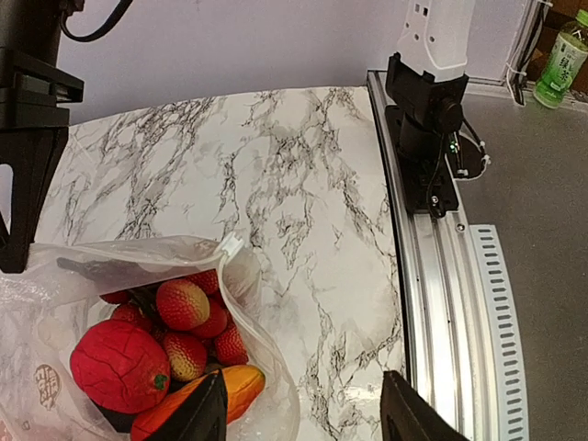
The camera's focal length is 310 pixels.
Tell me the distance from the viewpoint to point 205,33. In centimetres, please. 44.8 centimeters
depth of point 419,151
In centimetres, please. 36.0 centimeters
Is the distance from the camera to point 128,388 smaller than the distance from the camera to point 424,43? Yes
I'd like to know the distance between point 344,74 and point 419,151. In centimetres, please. 25.8 centimeters
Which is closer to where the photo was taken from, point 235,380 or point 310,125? Point 235,380
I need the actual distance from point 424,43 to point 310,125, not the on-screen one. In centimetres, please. 24.0 centimeters
